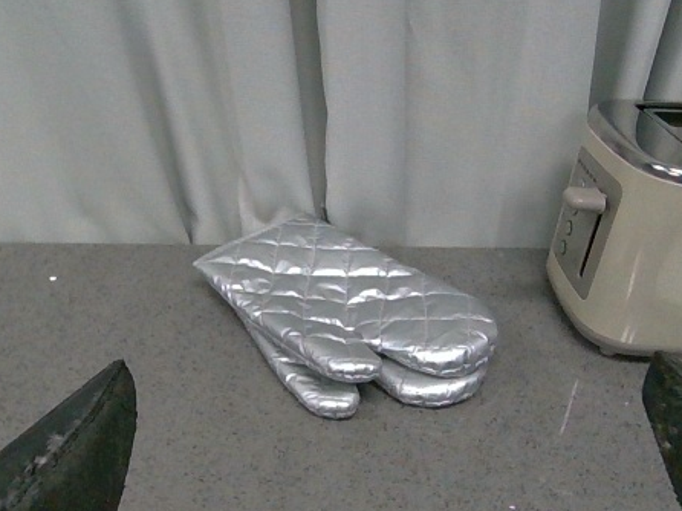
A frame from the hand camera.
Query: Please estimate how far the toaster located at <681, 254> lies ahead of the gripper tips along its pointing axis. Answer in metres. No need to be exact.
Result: 0.32m
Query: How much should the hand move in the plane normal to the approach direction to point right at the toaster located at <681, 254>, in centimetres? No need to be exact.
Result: Right: 26cm, then down: 16cm
